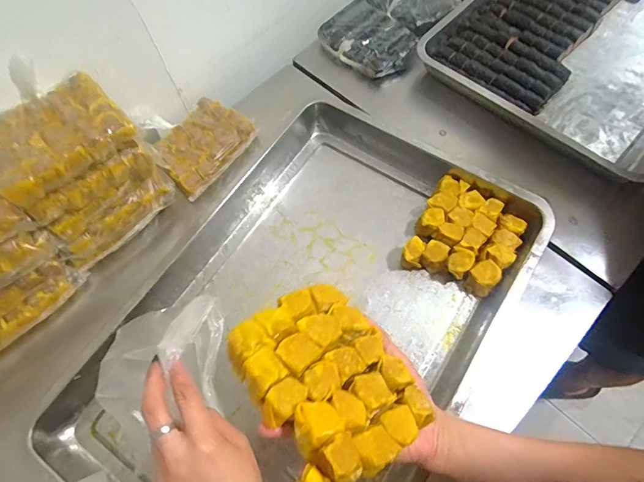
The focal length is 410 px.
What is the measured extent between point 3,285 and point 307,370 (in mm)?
390

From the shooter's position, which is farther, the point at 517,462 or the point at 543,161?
the point at 543,161

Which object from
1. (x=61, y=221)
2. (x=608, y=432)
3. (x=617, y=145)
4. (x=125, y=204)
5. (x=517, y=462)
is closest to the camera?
(x=517, y=462)

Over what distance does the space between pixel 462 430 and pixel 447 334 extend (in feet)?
0.539

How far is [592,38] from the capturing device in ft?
2.311

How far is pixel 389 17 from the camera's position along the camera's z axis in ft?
2.369

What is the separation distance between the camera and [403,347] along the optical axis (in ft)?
1.704

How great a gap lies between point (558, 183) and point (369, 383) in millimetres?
462

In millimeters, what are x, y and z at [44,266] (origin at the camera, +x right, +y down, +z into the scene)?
(-347, 33, 517)

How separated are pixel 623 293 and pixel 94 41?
37.37 inches

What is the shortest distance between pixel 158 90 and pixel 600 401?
1.349m

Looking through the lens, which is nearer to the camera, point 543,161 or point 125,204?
point 125,204

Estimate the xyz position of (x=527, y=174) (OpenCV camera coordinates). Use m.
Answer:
(0.317, -0.103, 0.638)

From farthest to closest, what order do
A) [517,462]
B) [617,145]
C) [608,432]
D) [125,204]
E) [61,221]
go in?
[608,432] > [617,145] > [125,204] > [61,221] > [517,462]

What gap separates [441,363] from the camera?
0.501 m

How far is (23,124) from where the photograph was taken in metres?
0.471

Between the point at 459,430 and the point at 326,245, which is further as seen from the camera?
the point at 326,245

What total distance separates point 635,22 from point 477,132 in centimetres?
38.0

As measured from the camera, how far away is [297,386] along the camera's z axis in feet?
1.090

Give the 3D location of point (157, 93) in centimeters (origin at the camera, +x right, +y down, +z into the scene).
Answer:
(-24.6, -22.1, 61.7)

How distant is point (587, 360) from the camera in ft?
2.907

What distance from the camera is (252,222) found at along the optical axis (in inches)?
23.66

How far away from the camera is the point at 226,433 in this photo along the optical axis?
32.7cm
